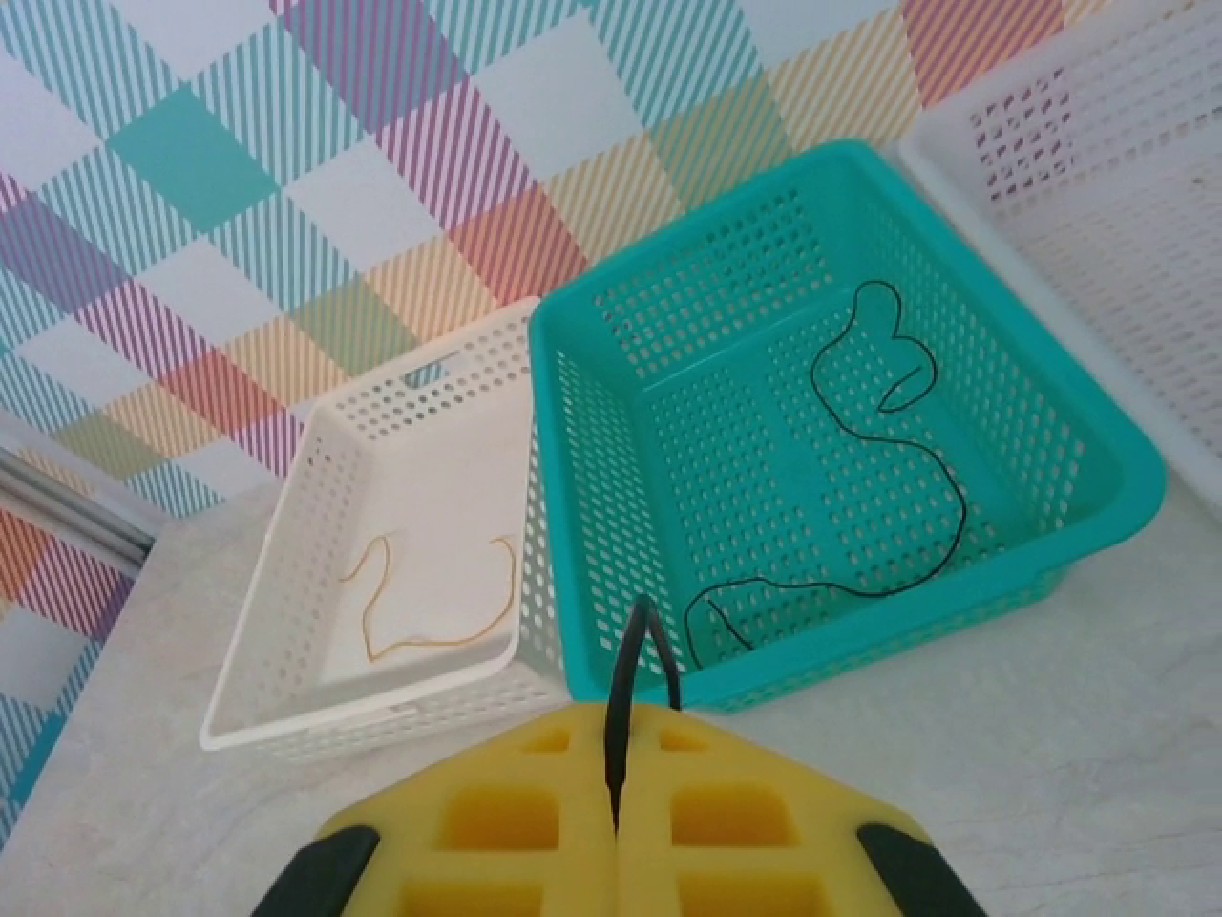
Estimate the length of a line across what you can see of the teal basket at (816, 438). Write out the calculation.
True size ≈ 26.1 cm
Edge pixels: (553, 560), (1033, 320)
Size in pixels = √((1033 - 553)² + (560 - 320)²) = 537 px
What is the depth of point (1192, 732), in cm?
31.3
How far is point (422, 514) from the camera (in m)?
0.65
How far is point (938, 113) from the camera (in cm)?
47.3
